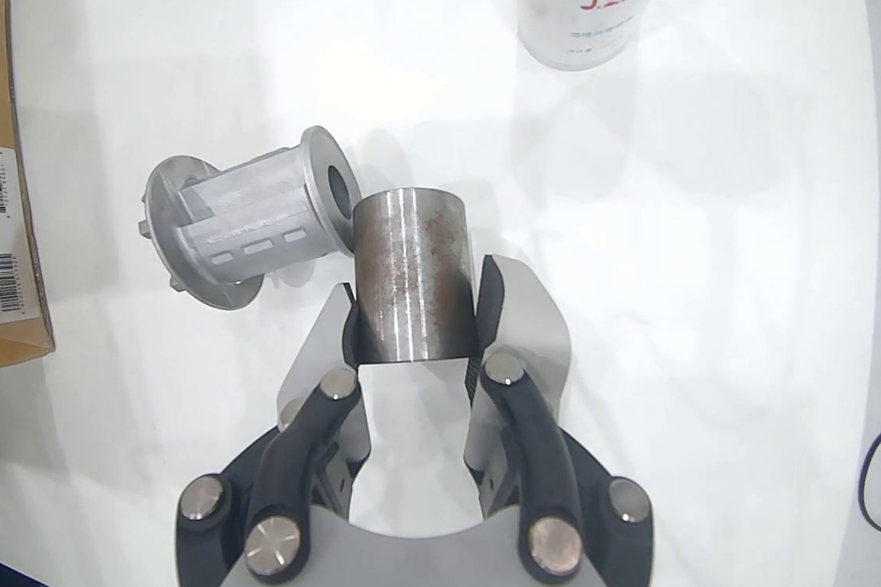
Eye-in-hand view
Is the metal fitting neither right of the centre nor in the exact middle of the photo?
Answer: Yes
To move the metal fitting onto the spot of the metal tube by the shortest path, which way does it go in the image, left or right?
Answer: Right
